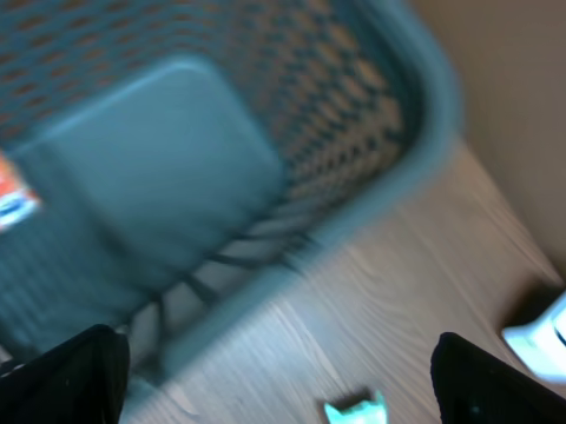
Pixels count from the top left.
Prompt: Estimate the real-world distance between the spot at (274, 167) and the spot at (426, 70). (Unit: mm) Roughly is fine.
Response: 256 millimetres

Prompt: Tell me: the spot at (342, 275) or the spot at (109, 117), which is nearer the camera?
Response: The spot at (109, 117)

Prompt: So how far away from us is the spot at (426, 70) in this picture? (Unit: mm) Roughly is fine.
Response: 245 millimetres

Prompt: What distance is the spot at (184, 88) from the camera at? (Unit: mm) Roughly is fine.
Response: 470 millimetres

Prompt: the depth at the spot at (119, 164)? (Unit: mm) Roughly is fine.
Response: 435 millimetres

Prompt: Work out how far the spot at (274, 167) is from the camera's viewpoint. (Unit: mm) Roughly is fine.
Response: 476 millimetres

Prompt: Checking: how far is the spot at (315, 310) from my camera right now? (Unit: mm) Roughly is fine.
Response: 498 millimetres

